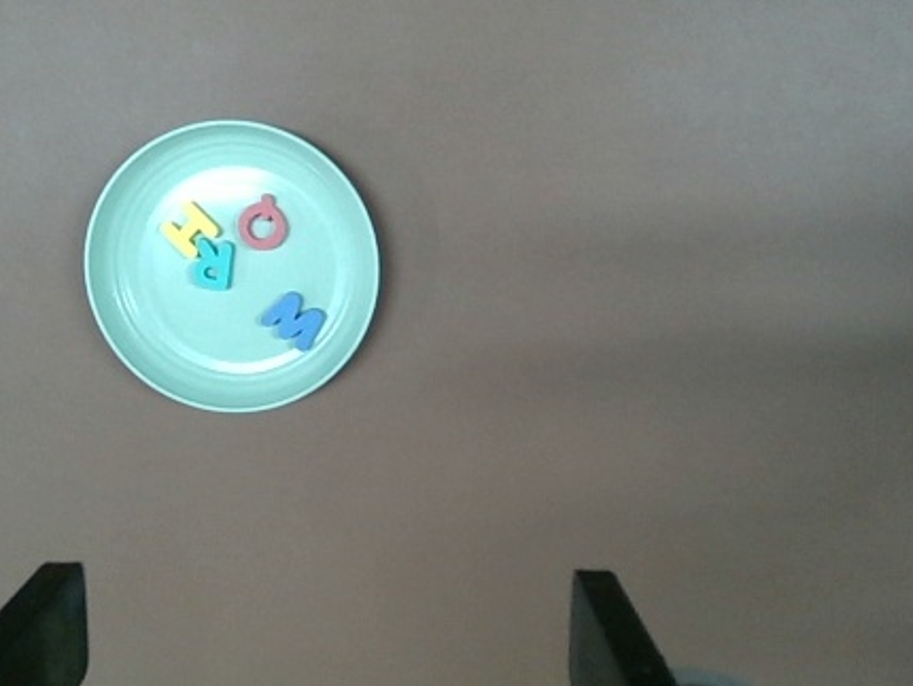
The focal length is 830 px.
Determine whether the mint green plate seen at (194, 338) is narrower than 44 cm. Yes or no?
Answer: yes
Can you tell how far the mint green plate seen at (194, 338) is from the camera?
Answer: 0.59 m
